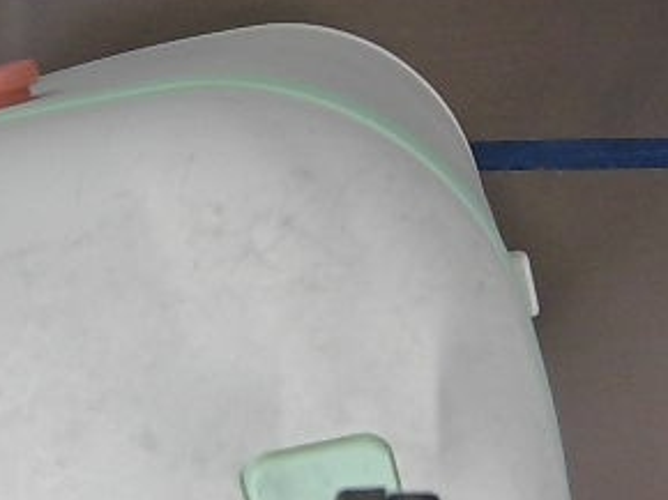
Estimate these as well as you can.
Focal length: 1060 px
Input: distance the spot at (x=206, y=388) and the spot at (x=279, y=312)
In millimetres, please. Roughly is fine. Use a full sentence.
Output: The vector from the spot at (x=206, y=388) to the spot at (x=279, y=312) has a length of 18 mm.
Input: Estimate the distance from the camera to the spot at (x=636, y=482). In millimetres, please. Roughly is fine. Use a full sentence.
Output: The camera's distance to the spot at (x=636, y=482) comes out to 382 mm.
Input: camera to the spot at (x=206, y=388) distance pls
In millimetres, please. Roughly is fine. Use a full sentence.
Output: Along the camera's viewing axis, the spot at (x=206, y=388) is 177 mm out.
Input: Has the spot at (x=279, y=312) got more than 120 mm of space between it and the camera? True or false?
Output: True.
